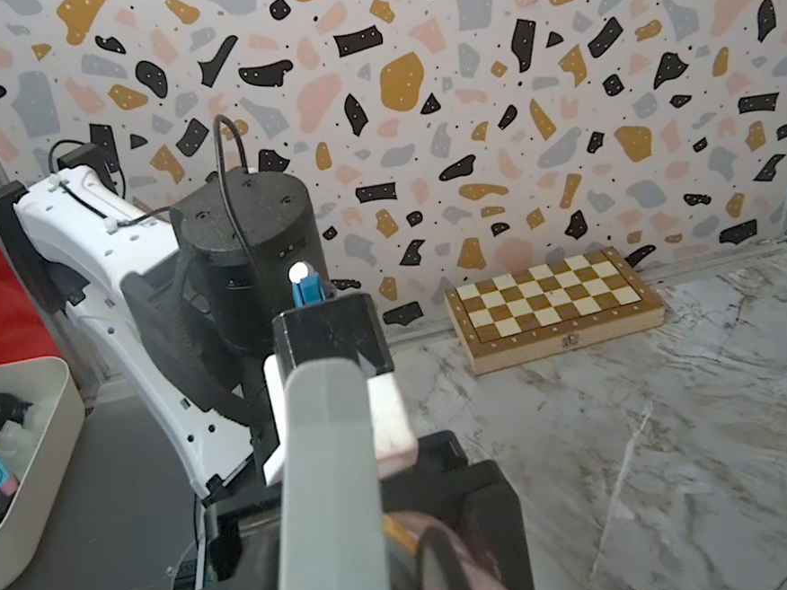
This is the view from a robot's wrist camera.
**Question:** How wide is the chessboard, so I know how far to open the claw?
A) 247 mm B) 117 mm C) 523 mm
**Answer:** B

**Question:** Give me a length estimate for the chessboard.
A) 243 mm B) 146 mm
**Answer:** A

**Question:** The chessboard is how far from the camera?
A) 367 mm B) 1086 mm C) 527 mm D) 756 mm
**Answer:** D

